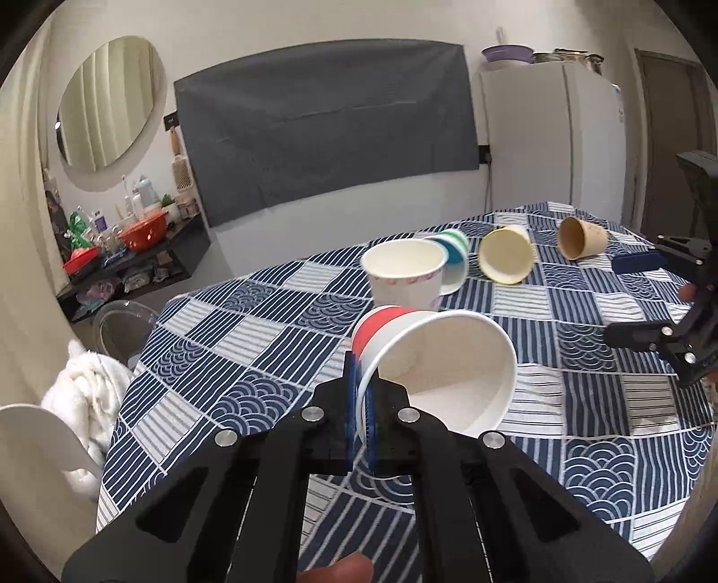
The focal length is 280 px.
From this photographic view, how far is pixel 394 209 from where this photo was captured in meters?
1.06

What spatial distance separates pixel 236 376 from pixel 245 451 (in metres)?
0.22

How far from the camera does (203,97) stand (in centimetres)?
66.9

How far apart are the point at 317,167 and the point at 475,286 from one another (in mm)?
780

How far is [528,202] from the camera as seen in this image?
3.056ft

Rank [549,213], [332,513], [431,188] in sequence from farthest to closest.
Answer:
[431,188], [549,213], [332,513]

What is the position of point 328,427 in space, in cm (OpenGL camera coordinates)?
(-0.9, -4.0, -7.5)

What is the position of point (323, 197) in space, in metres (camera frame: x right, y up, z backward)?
(-0.127, 0.346, -0.968)

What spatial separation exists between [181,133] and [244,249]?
1.715 ft

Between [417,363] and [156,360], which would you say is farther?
[156,360]

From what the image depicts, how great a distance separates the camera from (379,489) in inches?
5.83

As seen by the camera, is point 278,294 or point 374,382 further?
point 278,294

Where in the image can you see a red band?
[383,326]

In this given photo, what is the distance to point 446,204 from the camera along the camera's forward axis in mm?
1109

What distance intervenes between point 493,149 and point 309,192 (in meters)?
0.83

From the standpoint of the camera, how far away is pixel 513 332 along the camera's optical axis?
249mm

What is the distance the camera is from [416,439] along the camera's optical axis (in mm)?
68

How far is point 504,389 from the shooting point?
119mm
